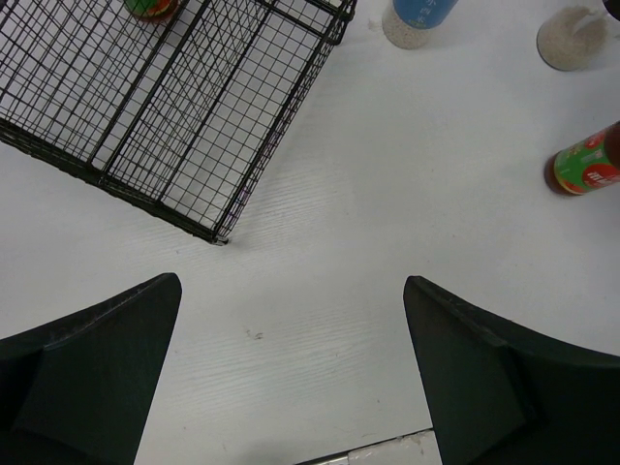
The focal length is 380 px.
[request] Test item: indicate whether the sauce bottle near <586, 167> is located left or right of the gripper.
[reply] Right.
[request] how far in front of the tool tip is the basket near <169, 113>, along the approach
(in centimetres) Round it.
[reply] Around 26 cm.
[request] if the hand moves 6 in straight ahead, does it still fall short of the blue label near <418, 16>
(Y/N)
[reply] Y.
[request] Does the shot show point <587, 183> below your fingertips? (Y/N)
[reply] N.
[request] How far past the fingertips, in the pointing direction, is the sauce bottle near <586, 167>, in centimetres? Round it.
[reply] Around 20 cm.
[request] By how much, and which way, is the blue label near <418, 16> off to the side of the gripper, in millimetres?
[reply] 111 mm right.
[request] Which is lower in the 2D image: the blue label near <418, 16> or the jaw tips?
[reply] The jaw tips.
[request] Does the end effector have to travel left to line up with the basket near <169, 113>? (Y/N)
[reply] Y.
